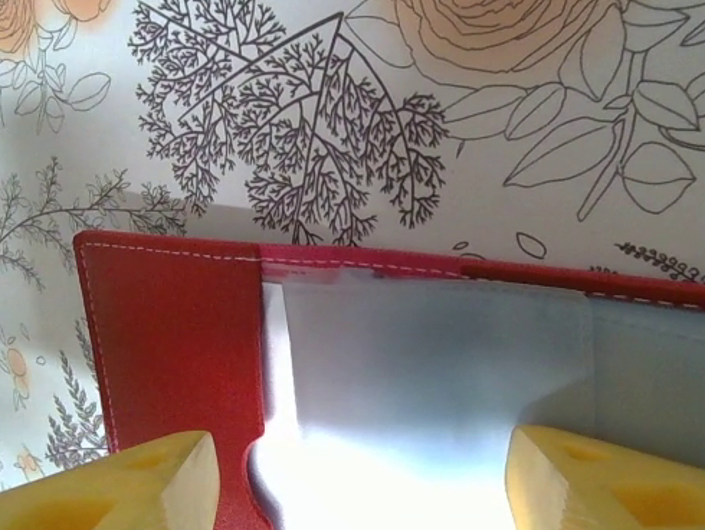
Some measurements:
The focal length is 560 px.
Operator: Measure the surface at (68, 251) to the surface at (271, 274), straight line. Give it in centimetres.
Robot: I get 8.9 centimetres.
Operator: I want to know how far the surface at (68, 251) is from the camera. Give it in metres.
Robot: Maybe 0.169 metres.
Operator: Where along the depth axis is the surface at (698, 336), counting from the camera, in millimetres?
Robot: I'd say 76 millimetres.
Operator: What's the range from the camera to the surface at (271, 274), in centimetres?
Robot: Estimated at 11.4 centimetres.
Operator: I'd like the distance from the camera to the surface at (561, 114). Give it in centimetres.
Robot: It's about 8.2 centimetres away.
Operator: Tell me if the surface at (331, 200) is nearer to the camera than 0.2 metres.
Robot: yes
